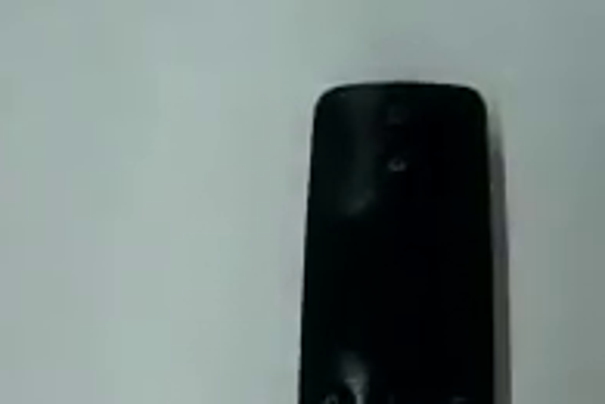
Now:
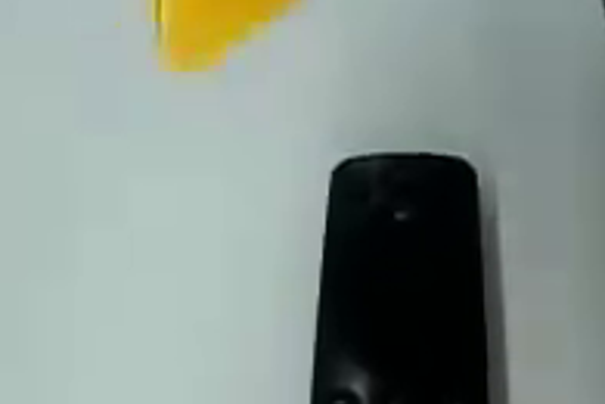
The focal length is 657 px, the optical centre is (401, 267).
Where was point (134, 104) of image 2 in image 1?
out of view
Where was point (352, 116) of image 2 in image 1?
out of view
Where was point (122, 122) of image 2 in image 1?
out of view
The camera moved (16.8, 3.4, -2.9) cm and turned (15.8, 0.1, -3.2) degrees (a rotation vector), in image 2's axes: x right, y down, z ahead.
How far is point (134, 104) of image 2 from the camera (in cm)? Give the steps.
Same point in image 1: out of view, so can't triangulate
Depth by eye ≈ 20.1 cm
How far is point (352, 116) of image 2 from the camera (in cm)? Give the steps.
Same point in image 1: out of view, so can't triangulate
Depth by eye ≈ 19.3 cm
